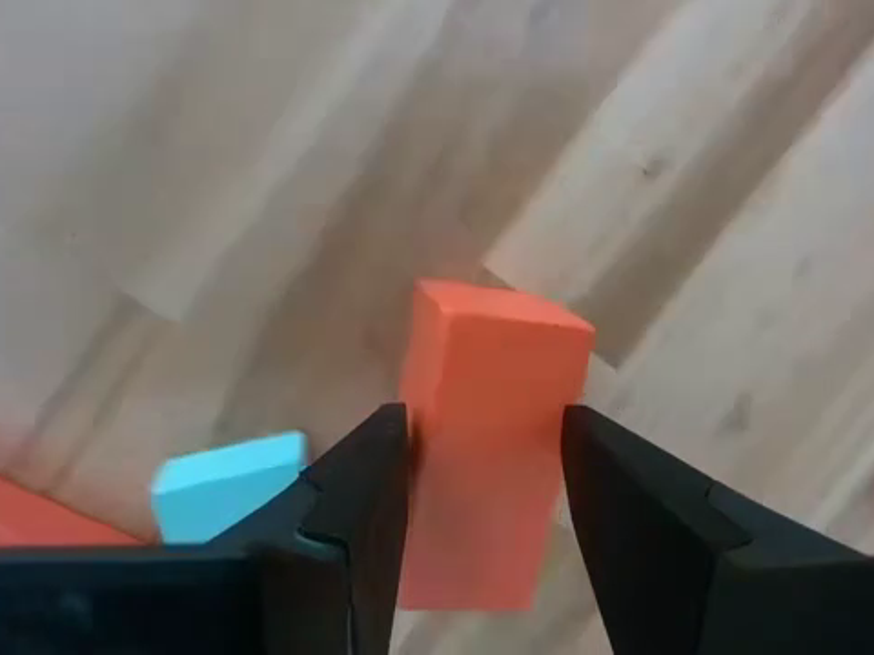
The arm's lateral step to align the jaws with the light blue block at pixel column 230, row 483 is 5 centimeters left.
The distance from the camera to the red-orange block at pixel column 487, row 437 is 11 centimeters.
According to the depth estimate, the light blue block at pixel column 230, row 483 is 12 centimeters from the camera.
